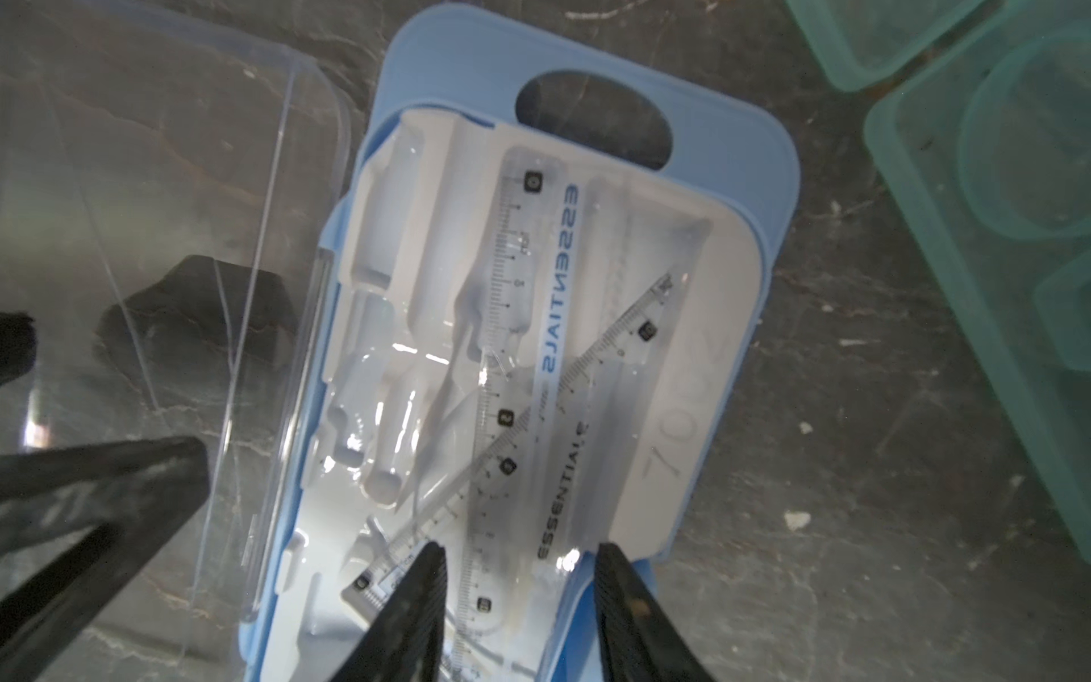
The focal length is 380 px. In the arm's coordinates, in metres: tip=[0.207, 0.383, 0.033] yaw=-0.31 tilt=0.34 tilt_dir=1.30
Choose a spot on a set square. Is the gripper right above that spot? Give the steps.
Set square: pixel (591, 366)
Where the gripper would land: (528, 542)
Error right in the picture ≈ 0.015 m
Error up in the picture ≈ 0.045 m
Picture right, in the arm's axes = (cos(yaw), sin(yaw)) = (cos(-0.31), sin(-0.31)) = (0.952, -0.305)
Picture up, in the arm's axes = (-sin(yaw), cos(yaw)) = (0.305, 0.952)
Move = error right * picture right + error up * picture up = 0.015 * (0.952, -0.305) + 0.045 * (0.305, 0.952) = (0.028, 0.038) m
Target = tip + move = (0.207, 0.383) + (0.028, 0.038) = (0.235, 0.421) m
Distance to move = sqrt(0.028^2 + 0.038^2) = 0.047 m
Lined up (within 0.02 m)? 0.047 >= 0.02, so no
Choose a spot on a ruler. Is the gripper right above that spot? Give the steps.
Ruler: pixel (531, 284)
Where the gripper would land: (528, 542)
Error right in the picture ≈ 0.001 m
Error up in the picture ≈ 0.063 m
Picture right, in the arm's axes = (cos(yaw), sin(yaw)) = (cos(-0.31), sin(-0.31)) = (0.952, -0.305)
Picture up, in the arm's axes = (-sin(yaw), cos(yaw)) = (0.305, 0.952)
Move = error right * picture right + error up * picture up = 0.001 * (0.952, -0.305) + 0.063 * (0.305, 0.952) = (0.020, 0.060) m
Target = tip + move = (0.207, 0.383) + (0.020, 0.060) = (0.227, 0.443) m
Distance to move = sqrt(0.020^2 + 0.060^2) = 0.063 m
Lined up (within 0.02 m)? 0.063 >= 0.02, so no
